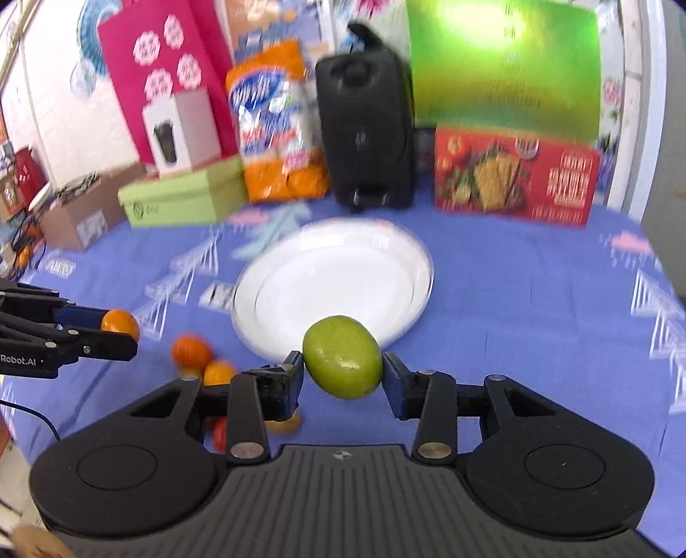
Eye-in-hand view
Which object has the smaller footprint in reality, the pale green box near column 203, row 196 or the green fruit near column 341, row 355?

The green fruit.

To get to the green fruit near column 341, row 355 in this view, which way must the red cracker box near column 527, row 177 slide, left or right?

Left.

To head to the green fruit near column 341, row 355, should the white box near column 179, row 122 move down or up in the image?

Down.

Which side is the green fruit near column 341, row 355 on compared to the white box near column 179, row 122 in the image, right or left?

Right.

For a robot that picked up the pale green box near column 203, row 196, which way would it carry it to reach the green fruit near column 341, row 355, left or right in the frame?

Right.

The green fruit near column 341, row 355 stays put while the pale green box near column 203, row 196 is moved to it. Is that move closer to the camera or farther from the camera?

Closer.

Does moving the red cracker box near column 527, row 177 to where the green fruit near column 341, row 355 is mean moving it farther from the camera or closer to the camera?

Closer.

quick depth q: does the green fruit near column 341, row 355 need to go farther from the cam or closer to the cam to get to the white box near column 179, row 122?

Farther.

